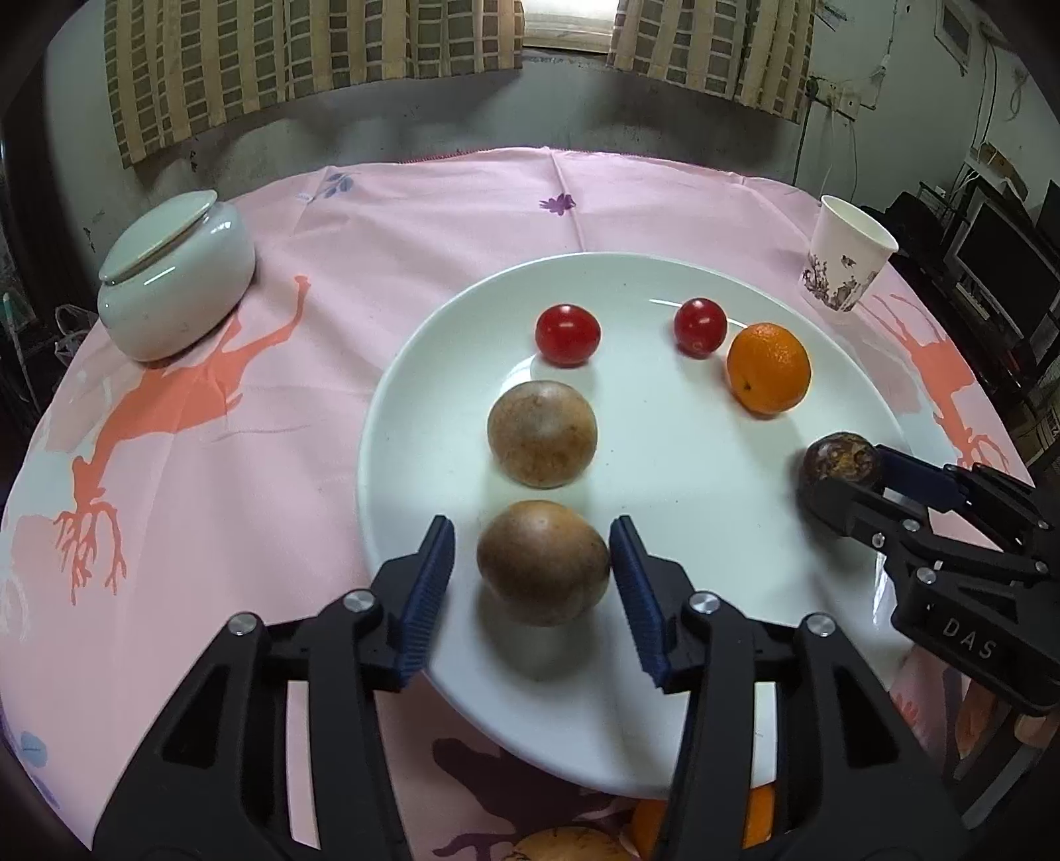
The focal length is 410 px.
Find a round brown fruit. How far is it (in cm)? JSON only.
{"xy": [546, 563], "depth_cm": 9.8}
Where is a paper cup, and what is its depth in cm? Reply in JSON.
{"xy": [852, 246], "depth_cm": 20.2}
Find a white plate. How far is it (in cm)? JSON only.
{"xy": [701, 473], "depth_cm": 16.6}
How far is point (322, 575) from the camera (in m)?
0.14
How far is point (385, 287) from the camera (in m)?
0.23
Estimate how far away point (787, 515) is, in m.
0.15
